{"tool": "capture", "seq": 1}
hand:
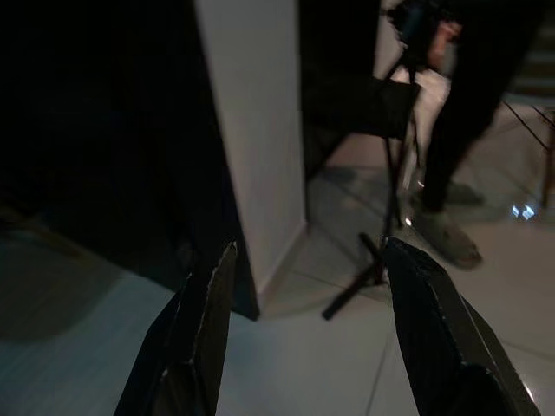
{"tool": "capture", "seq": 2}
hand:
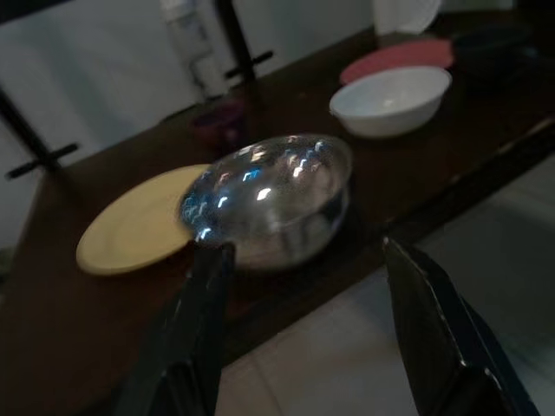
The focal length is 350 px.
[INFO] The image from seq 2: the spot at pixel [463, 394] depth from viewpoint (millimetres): 67
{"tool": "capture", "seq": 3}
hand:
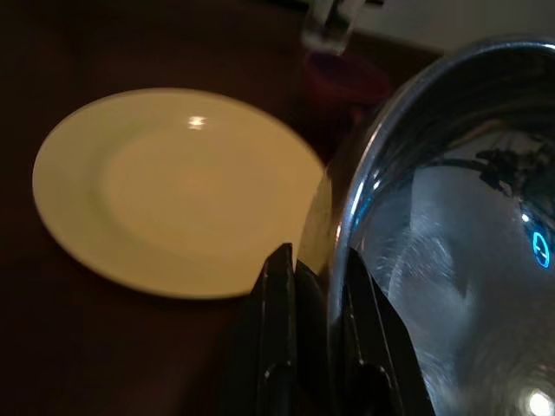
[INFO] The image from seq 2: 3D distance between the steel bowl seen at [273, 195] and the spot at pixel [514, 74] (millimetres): 386
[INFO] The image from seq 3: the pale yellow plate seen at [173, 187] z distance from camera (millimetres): 270
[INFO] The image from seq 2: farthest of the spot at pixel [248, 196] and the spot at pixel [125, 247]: spot at pixel [125, 247]
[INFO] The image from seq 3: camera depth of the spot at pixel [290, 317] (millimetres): 70
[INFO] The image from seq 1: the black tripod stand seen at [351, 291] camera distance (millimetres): 997
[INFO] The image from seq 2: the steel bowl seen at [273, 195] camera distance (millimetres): 391
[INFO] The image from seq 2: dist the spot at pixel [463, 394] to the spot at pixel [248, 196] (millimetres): 339
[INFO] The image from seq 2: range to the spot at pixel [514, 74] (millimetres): 488
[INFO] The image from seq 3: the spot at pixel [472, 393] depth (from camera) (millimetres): 140
